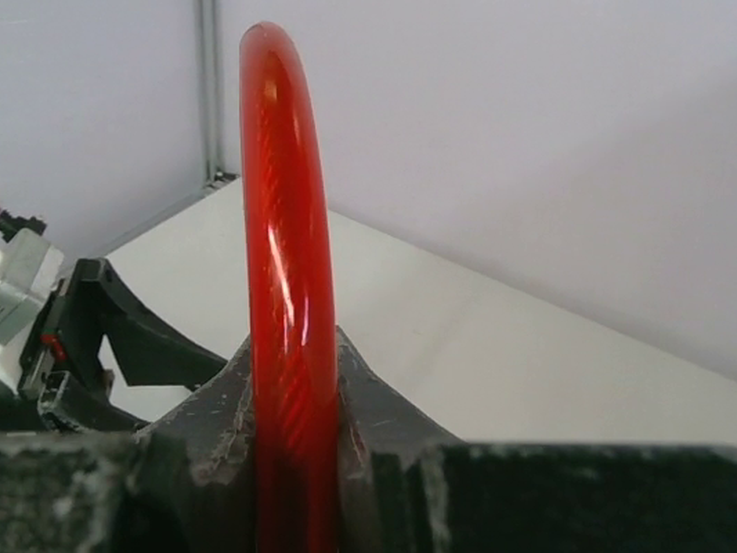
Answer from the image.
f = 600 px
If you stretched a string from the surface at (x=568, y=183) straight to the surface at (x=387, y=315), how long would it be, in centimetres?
I get 29.4 cm.
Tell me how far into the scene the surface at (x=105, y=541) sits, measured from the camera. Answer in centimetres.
Depth: 3.1 cm.
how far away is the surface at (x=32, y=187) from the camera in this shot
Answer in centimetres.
About 78.1 cm.
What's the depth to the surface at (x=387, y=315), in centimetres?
Maybe 82.8 cm.
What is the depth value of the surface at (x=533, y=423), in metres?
Maybe 0.714 m.
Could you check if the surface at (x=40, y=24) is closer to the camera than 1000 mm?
yes
